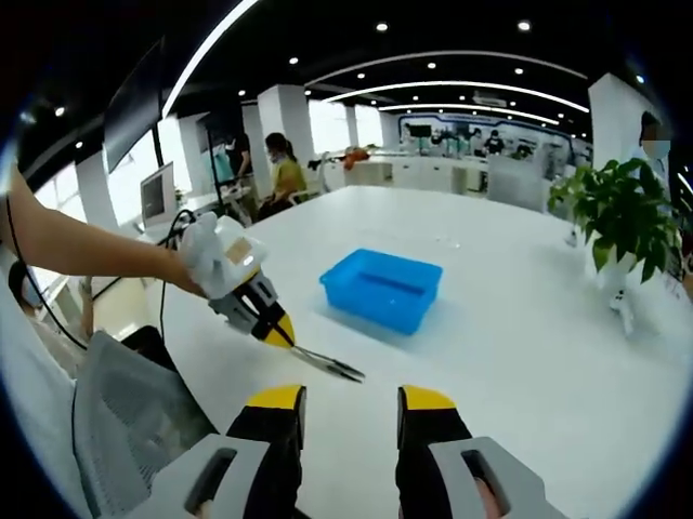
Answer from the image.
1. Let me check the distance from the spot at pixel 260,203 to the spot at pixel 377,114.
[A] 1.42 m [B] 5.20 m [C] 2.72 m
[B]
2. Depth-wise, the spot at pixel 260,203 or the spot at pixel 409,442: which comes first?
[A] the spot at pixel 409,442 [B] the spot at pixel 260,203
[A]
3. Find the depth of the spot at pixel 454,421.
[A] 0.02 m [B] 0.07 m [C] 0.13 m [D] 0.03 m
[B]
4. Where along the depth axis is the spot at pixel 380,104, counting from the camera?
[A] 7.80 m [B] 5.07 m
[B]
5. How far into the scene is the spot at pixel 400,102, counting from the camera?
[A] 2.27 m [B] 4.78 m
[B]
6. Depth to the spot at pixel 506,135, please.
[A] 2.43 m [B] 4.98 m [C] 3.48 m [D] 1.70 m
[C]
